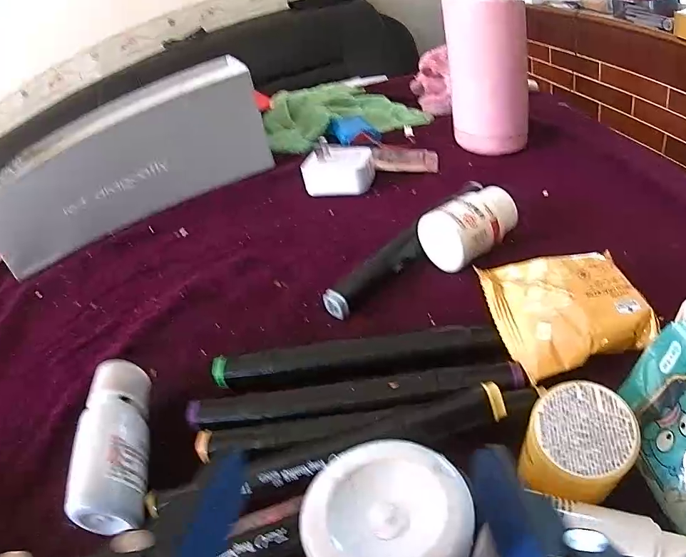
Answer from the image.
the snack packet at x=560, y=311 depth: 0.180 m.
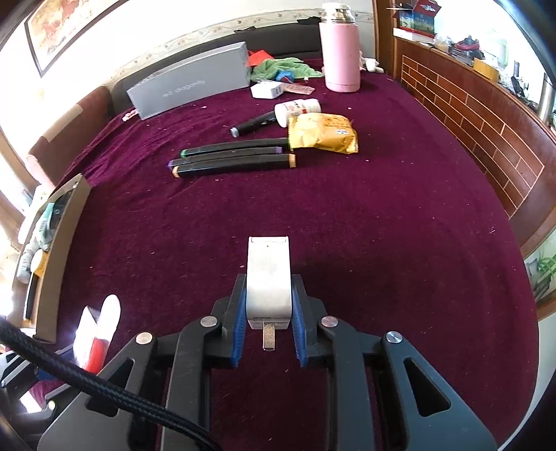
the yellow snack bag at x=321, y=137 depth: 0.206 m.
